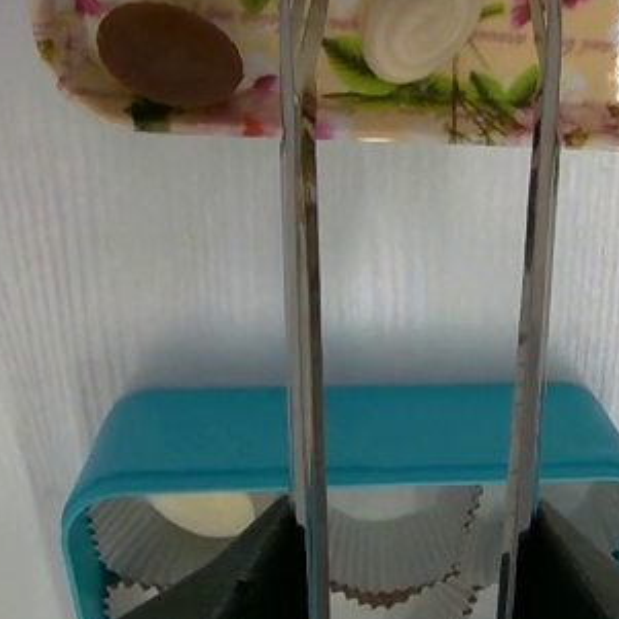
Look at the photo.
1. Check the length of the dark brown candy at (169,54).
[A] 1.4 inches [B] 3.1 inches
A
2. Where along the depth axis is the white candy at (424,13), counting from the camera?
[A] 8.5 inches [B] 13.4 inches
A
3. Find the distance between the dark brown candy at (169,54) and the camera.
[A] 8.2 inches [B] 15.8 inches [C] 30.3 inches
A
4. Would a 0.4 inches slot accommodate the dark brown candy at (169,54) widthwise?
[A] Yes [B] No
B
